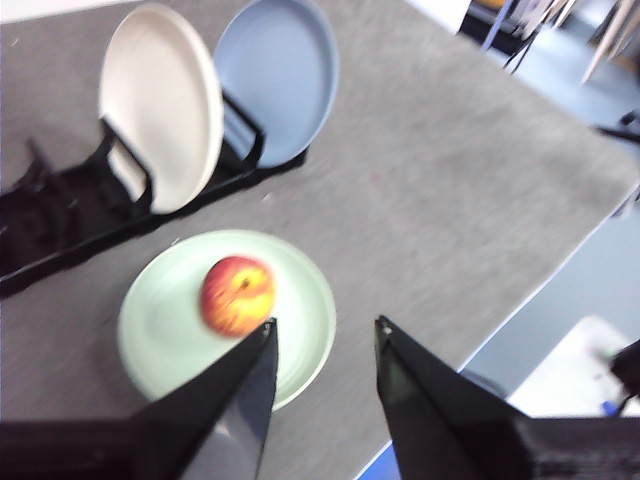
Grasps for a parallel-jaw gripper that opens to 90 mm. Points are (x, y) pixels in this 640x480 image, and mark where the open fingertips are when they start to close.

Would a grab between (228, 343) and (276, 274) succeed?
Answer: Yes

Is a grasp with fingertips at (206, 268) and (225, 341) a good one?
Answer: Yes

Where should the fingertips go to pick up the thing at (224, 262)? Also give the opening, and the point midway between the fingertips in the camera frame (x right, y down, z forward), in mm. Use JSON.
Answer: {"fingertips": [[188, 295], [283, 303]], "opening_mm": 90, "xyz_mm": [-87, 57, 436]}

